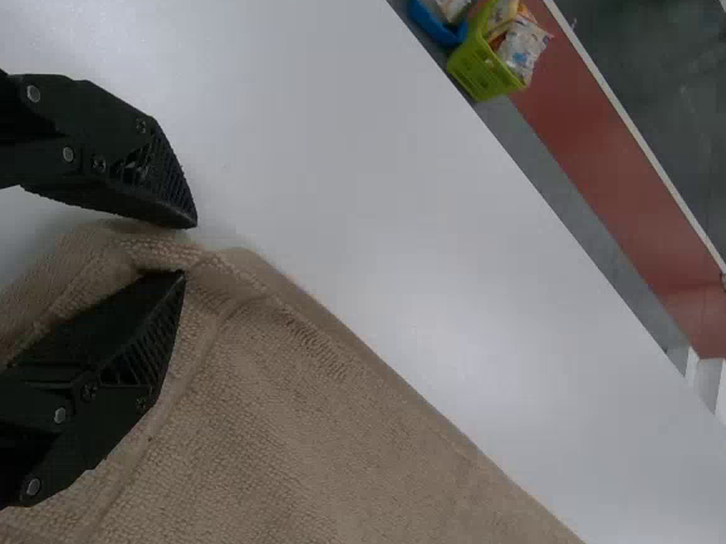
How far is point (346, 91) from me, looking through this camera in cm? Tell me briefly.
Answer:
Looks like 27 cm.
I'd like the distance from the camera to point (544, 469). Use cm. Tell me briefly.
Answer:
Maybe 30 cm.
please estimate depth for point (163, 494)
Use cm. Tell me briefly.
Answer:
18 cm or so.
